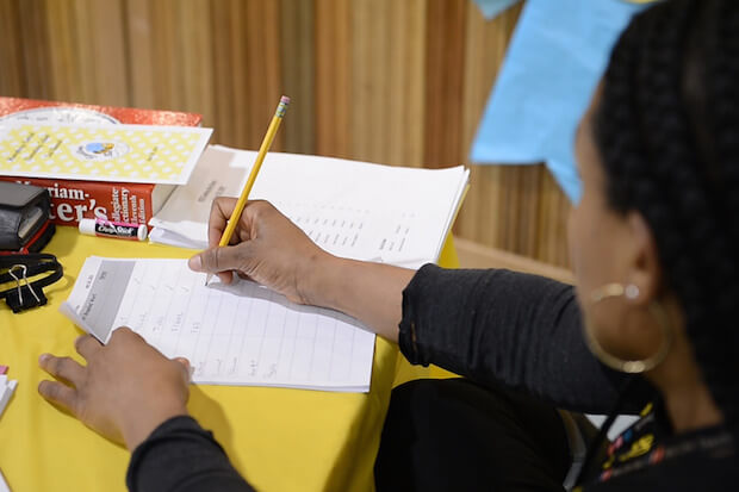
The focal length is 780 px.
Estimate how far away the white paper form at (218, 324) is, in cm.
81.2
